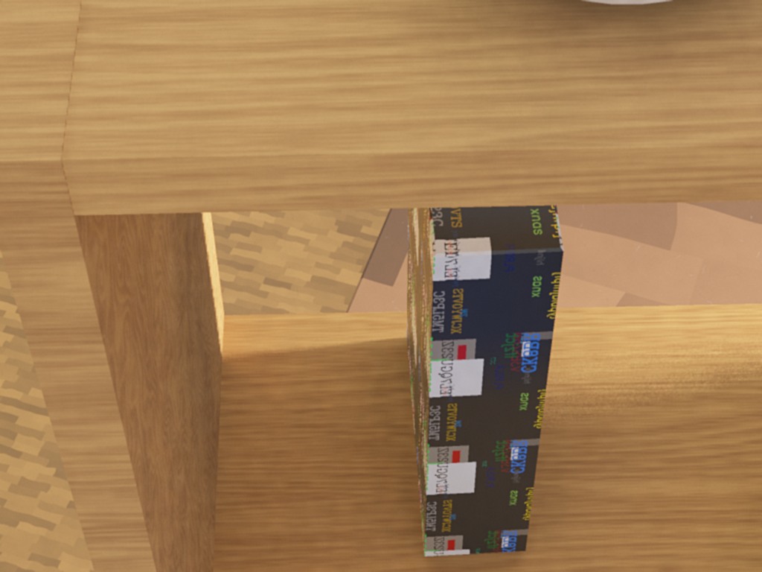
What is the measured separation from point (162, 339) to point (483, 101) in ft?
0.587

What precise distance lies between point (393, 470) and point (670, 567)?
0.112 metres

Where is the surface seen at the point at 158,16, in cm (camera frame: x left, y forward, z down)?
(4.7, 35.5, -5.7)

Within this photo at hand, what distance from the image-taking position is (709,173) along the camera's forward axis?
33.8cm

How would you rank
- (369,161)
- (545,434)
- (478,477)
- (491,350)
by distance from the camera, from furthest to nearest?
(545,434), (478,477), (491,350), (369,161)

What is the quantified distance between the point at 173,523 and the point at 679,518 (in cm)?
22.3

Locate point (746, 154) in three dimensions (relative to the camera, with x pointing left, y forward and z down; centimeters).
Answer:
(-7.3, 33.4, -2.6)

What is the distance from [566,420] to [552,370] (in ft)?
0.081

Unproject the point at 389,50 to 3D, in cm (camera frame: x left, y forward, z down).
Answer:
(-0.2, 34.9, -4.9)

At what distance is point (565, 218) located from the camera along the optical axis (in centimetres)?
116.9

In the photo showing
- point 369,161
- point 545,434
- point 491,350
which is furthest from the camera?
point 545,434

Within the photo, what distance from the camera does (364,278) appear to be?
1137 millimetres

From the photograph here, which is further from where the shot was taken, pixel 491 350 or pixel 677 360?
pixel 677 360

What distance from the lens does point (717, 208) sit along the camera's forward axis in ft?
3.850

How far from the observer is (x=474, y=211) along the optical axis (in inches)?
19.67

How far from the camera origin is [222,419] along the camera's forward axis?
2.198 ft

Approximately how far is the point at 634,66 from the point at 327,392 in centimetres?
35.2

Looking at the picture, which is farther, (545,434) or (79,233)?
(545,434)

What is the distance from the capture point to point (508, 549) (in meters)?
0.630

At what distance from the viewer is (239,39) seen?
1.151ft

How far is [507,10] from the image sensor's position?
1.167 feet

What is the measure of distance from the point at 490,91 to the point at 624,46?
0.031 meters

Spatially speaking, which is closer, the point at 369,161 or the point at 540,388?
the point at 369,161
